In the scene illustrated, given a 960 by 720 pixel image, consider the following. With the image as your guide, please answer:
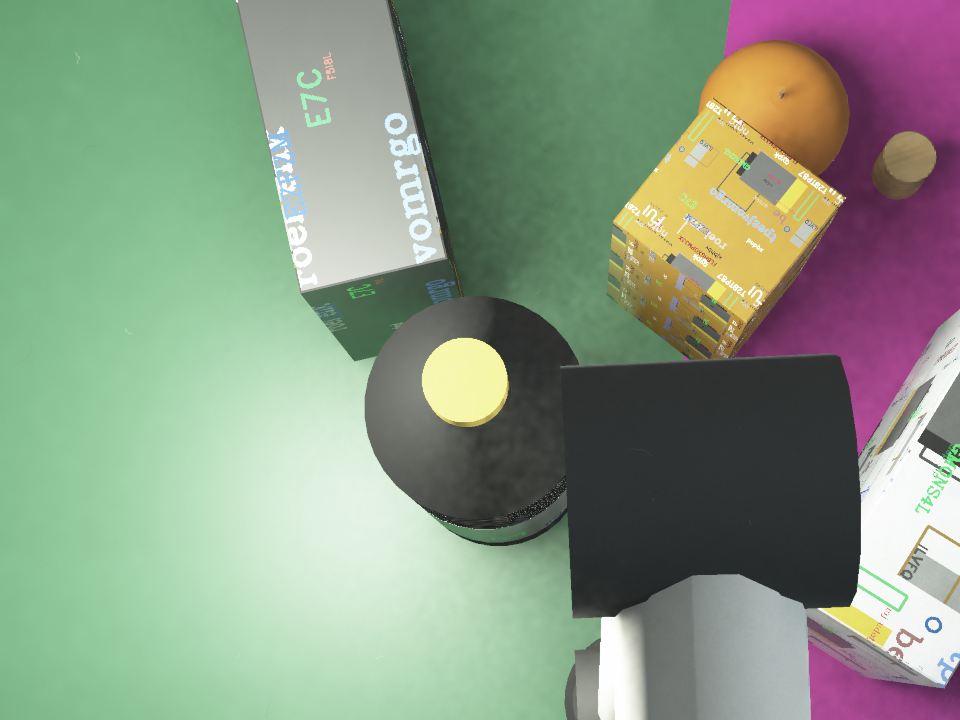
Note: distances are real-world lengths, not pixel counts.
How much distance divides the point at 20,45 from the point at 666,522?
73.9cm

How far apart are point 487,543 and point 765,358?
0.568 metres

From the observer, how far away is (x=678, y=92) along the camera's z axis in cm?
101.1

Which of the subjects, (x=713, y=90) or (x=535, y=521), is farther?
(x=713, y=90)

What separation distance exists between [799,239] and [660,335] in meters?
0.184

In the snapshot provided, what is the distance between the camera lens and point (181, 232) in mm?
1013

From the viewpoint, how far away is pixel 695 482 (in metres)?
0.378

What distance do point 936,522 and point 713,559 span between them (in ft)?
1.337

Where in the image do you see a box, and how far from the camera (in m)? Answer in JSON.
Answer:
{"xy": [716, 235], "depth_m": 0.814}

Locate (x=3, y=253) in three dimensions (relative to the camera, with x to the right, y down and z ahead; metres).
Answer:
(-0.251, -0.056, 1.016)

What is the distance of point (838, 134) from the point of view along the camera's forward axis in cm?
95.0

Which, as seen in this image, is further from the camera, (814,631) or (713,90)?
(713,90)

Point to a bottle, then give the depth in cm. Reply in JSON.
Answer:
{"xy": [474, 417], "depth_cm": 67.9}

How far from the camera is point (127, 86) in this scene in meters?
1.026

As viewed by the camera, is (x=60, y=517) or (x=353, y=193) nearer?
(x=353, y=193)

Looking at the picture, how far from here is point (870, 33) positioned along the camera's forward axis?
3.312 ft

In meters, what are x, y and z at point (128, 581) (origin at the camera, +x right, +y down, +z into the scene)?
(-0.180, 0.113, 0.989)

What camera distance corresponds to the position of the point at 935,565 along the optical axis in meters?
0.762

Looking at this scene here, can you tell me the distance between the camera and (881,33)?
100.9 centimetres
